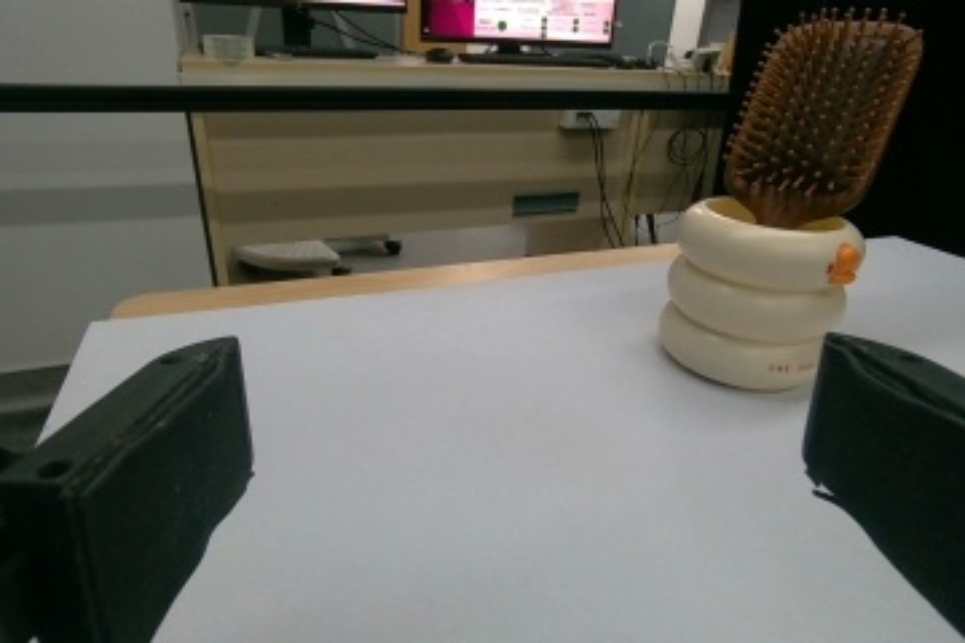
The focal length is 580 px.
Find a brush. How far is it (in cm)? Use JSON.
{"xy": [837, 73], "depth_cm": 33.8}
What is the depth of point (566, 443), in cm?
30.1
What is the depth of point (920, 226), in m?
1.03
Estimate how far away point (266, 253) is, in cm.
196.2
